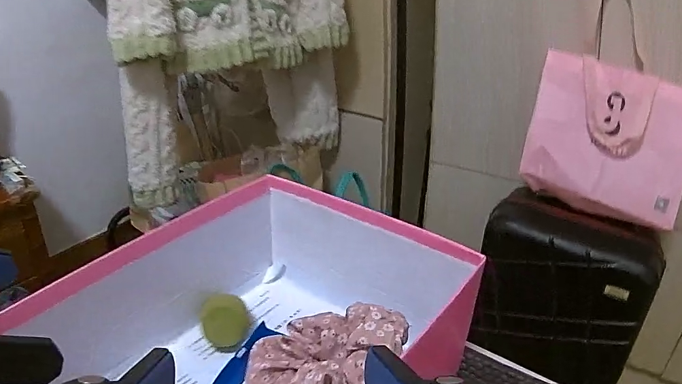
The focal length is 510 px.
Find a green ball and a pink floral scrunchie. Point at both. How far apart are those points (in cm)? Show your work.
Green ball: at (224, 318), depth ≈ 39.9 cm
Pink floral scrunchie: at (323, 351), depth ≈ 33.9 cm
Offset across the image ≈ 7.4 cm
Depth offset = 39.9 - 33.9 = 6.0 cm
Straight-line distance = sqrt(offset across the image^2 + depth offset^2) = sqrt(7.4^2 + 6.0^2) = 9.5 cm
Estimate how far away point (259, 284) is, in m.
0.475
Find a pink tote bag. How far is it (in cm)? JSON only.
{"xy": [612, 134], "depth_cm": 71.6}
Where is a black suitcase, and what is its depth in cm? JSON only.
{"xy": [566, 290], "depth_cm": 78.5}
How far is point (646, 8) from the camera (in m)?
0.648
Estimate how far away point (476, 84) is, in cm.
94.7
